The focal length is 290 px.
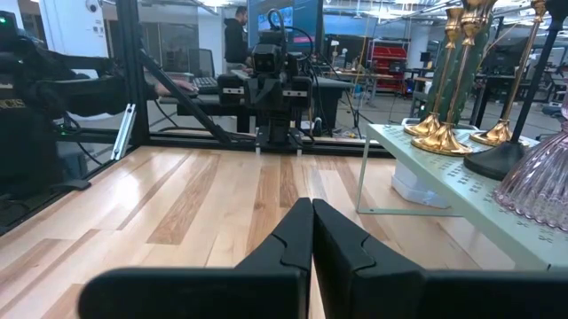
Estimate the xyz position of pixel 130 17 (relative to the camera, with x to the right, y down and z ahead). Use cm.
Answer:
(-34.5, -32.4, 64.3)

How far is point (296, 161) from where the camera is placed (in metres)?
0.70

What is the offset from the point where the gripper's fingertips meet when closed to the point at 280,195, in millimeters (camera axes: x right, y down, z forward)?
(-17, 42, 421)

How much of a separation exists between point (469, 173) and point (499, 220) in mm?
97

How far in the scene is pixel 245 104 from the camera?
57.9 centimetres

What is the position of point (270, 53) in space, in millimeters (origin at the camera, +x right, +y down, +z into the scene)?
(-27, -206, 549)

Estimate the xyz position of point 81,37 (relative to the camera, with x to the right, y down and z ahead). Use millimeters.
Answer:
(-2358, -1447, 3341)

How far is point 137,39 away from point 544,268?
775 millimetres

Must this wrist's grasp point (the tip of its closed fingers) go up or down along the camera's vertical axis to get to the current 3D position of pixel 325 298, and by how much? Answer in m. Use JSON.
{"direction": "down", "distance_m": 0.021}

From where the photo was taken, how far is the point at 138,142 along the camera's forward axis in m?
0.73

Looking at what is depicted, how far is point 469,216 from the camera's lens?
19.9cm

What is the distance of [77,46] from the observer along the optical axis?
3.35 metres

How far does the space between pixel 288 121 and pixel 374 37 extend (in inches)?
162.40

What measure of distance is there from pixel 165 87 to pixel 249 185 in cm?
34.5

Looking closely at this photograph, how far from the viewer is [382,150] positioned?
0.77 metres

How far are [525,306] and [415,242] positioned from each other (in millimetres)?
424

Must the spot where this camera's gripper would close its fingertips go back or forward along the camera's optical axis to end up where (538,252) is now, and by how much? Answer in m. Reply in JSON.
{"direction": "forward", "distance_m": 0.040}

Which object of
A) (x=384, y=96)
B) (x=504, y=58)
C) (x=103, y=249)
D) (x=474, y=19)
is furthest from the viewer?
(x=384, y=96)

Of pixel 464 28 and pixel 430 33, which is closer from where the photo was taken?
pixel 464 28

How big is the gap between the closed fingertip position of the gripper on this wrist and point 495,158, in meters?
0.23

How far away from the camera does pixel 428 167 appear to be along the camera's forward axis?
0.27m

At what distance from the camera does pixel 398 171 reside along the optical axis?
577 mm

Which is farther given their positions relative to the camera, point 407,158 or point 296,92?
point 296,92

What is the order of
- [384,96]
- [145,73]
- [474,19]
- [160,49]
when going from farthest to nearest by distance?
[384,96] > [160,49] > [145,73] > [474,19]

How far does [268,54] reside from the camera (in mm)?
551

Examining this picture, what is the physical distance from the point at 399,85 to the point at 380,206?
4547 millimetres
